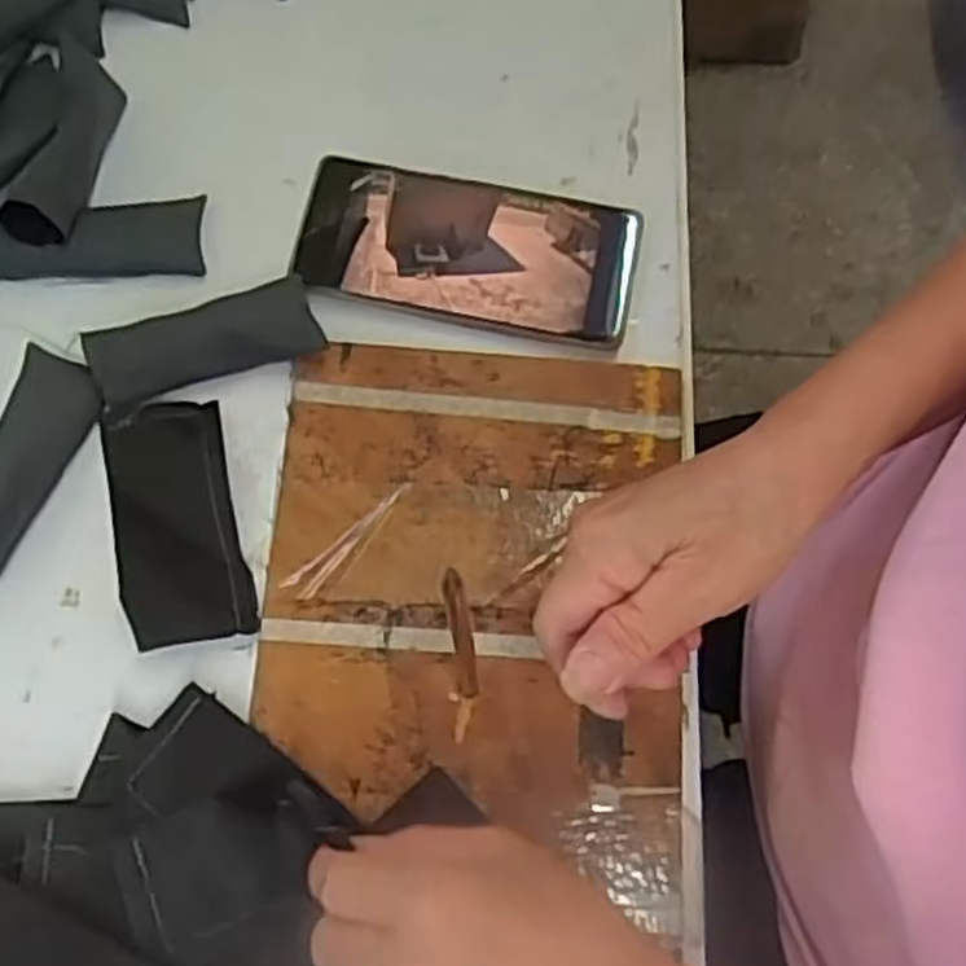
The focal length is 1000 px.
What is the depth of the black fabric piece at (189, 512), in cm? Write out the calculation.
Opposite edges: (156, 402), (195, 643)
Real span across the view ≈ 10.6 cm
Apparent span = √((195 - 156)² + (643 - 402)²) = 244 px
Depth = focal length × real span / apparent span = 1000 × 10.6 / 244 = 43.4 cm
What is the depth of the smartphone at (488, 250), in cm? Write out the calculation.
Opposite edges: (303, 220), (633, 282)
Real span across the view ≈ 16.1 cm
Apparent span = √((633 - 303)² + (282 - 220)²) = 336 px
Depth = focal length × real span / apparent span = 1000 × 16.1 / 336 = 47.9 cm
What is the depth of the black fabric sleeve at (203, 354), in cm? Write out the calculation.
Opposite edges: (93, 379), (311, 309)
Real span across the view ≈ 10.4 cm
Apparent span = √((311 - 93)² + (379 - 309)²) = 229 px
Depth = focal length × real span / apparent span = 1000 × 10.4 / 229 = 45.4 cm
